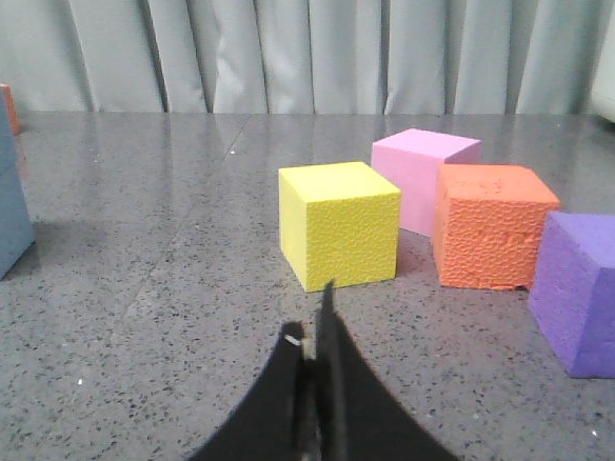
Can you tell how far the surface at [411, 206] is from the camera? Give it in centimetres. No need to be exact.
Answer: About 39 cm.
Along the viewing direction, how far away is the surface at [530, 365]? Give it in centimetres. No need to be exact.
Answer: About 26 cm.
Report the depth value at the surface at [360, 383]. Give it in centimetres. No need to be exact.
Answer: About 9 cm.
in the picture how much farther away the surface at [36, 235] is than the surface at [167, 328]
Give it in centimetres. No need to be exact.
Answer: About 11 cm.
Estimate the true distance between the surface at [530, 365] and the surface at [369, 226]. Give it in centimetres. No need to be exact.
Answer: About 11 cm.
